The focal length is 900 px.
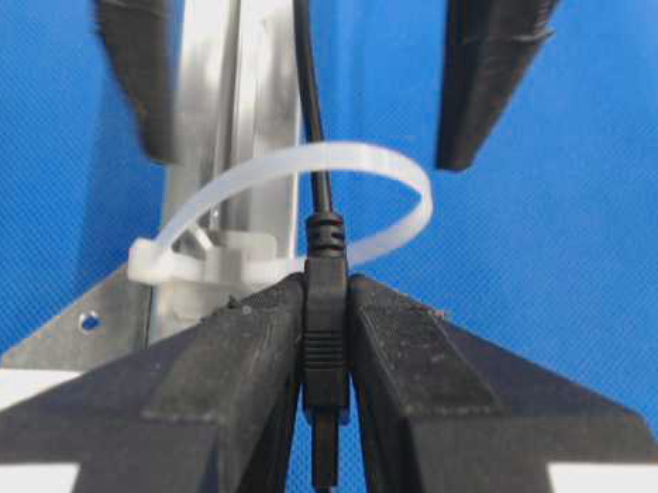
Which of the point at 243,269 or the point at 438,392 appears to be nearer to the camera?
the point at 438,392

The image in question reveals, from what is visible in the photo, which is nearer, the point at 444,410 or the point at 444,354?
the point at 444,410

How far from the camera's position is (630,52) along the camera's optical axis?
25.9 cm

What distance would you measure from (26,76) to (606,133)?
156 mm

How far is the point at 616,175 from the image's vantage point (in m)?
0.240

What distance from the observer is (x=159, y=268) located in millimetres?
175

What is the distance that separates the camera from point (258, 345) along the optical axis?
0.341 ft

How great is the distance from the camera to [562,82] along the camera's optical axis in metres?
0.252

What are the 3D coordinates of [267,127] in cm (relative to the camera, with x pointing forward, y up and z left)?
(20.5, 2.7, 1.4)

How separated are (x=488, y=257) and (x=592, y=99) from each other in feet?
0.197

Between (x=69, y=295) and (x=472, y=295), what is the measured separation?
97 mm

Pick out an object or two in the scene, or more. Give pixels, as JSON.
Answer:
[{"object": "wire", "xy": [307, 59]}]

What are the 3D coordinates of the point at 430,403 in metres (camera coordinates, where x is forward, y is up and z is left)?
(0.080, -0.014, -0.009)

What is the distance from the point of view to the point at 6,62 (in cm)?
23.7

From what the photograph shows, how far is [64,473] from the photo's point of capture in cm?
6.6

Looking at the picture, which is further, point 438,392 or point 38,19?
point 38,19

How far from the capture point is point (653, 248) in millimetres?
231

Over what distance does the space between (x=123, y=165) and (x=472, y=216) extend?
9.0 centimetres
